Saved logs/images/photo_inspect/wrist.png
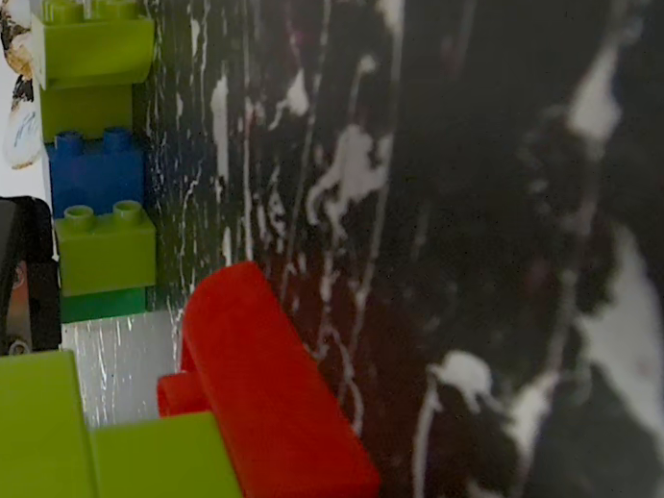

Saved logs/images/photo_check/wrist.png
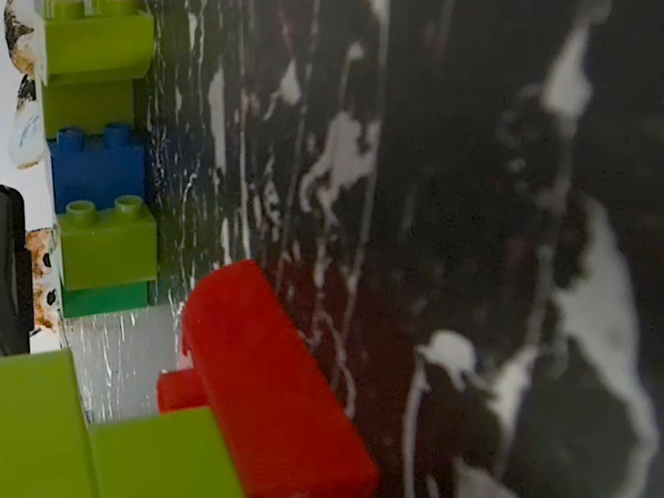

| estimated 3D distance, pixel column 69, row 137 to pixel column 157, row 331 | 2.7 inches |
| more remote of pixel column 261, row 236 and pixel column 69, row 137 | pixel column 69, row 137 |
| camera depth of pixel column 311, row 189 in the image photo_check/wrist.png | 3.9 inches |
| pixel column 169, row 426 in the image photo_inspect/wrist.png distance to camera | 3.4 inches |
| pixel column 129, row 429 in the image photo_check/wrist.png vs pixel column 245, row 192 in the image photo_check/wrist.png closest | pixel column 129, row 429 in the image photo_check/wrist.png |
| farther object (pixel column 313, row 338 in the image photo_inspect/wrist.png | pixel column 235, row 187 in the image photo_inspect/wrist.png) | pixel column 235, row 187 in the image photo_inspect/wrist.png |
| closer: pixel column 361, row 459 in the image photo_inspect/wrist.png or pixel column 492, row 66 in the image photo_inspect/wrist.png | pixel column 492, row 66 in the image photo_inspect/wrist.png |
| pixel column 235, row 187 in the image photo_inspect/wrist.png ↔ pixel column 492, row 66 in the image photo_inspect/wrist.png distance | 2.6 inches |
